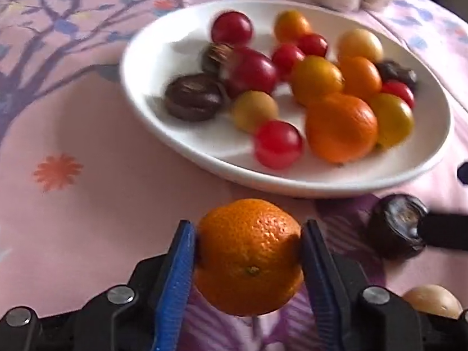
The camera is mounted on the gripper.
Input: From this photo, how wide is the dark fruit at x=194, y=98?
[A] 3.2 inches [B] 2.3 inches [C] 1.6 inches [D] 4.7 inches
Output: C
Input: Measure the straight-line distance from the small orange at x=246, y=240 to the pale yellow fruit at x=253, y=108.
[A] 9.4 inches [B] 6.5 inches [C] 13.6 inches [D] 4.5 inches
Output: D
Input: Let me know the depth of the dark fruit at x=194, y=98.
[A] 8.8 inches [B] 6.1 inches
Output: A
